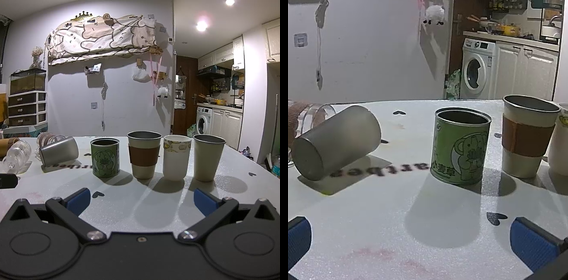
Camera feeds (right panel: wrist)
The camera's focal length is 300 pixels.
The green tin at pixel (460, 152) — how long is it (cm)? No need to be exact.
roughly 10cm
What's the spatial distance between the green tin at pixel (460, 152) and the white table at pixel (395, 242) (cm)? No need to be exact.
roughly 14cm
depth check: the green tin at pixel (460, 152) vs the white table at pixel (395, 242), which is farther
the green tin
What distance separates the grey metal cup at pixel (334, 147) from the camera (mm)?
roughly 362mm
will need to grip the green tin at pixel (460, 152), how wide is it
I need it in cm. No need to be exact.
roughly 7cm
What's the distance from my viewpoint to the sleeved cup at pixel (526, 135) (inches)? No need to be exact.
roughly 15in
